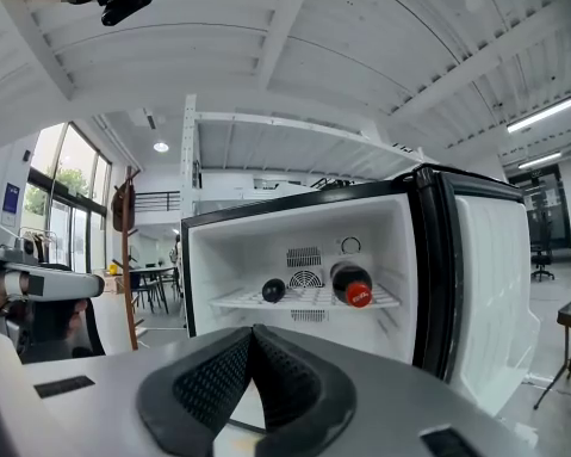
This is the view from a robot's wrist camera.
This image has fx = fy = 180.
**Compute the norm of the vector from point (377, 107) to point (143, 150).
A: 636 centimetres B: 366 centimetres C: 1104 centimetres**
A

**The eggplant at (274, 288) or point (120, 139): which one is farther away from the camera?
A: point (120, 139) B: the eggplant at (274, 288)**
A

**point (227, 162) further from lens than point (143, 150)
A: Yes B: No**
B

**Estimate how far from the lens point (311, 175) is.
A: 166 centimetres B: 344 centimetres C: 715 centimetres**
A

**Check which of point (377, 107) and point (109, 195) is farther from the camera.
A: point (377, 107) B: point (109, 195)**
B

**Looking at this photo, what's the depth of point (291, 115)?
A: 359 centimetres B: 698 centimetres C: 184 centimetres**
C

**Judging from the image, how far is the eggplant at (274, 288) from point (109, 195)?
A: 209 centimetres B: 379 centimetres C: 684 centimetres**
C

